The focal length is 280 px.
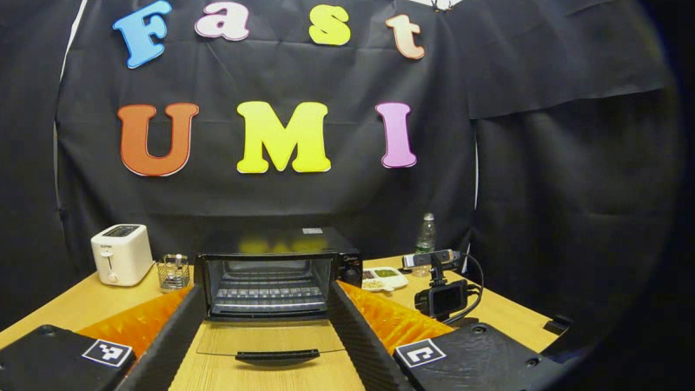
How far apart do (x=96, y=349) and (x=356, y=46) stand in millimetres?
1252

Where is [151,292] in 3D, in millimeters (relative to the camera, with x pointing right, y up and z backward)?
(-471, -304, -540)

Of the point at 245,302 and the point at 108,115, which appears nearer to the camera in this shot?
the point at 245,302

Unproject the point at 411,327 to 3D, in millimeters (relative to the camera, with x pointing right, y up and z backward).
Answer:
(31, -64, -106)

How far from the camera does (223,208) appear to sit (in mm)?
882

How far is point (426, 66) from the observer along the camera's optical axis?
43.38 inches

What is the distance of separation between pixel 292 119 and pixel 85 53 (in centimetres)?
93.0

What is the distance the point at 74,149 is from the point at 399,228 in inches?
51.71

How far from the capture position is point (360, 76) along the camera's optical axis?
40.56 inches

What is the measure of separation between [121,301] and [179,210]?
453 mm

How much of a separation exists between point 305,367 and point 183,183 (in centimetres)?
76.8

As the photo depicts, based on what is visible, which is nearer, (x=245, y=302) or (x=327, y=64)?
(x=245, y=302)

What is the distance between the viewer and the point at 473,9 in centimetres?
108.5

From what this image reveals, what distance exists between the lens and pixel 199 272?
444 mm

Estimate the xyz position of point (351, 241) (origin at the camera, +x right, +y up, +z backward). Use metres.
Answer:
(0.020, -0.198, -1.040)

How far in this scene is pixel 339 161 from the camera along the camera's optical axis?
3.319ft

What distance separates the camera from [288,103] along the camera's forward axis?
37.19 inches

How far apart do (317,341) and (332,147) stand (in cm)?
74.7

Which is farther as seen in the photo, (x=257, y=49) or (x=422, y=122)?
(x=422, y=122)

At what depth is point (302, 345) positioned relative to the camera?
45.7 cm

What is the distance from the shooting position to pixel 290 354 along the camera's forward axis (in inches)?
15.17
